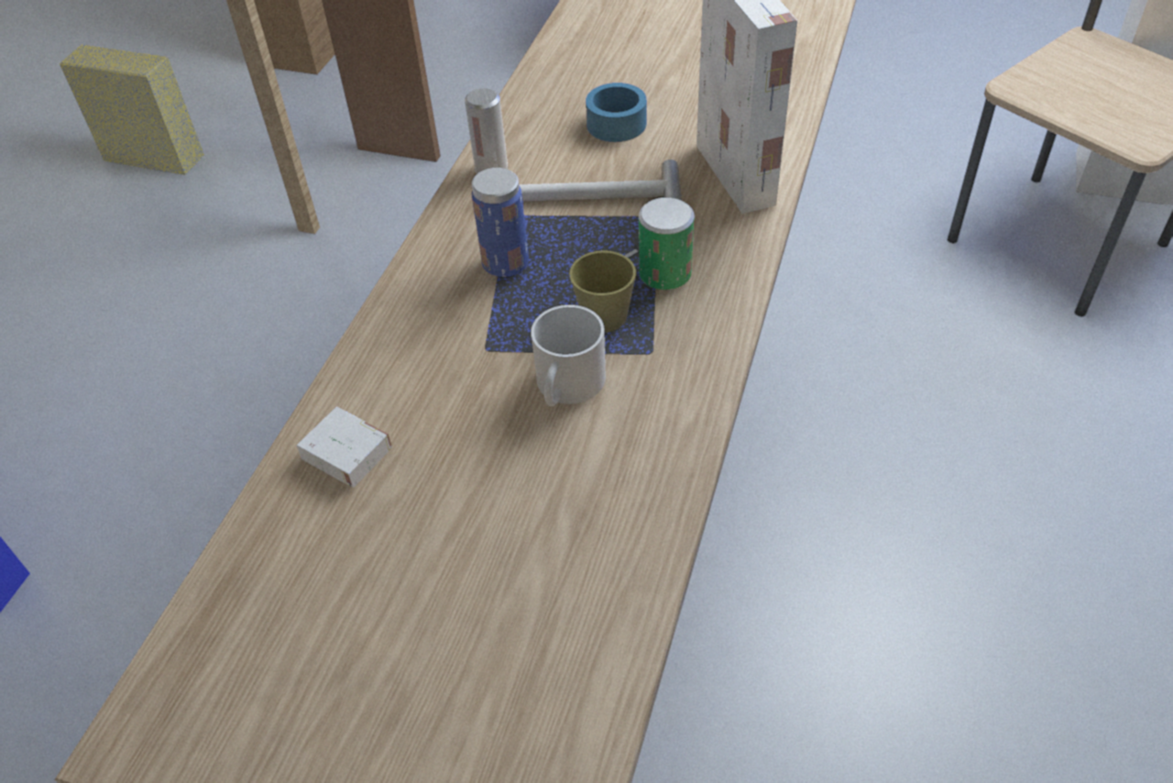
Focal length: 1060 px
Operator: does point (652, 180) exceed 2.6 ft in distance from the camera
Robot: yes
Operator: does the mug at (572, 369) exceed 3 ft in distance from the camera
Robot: yes
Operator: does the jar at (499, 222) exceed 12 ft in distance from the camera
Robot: no
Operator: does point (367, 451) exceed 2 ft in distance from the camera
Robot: yes
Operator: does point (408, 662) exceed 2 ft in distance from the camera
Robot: yes
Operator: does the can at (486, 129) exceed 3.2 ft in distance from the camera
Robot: yes
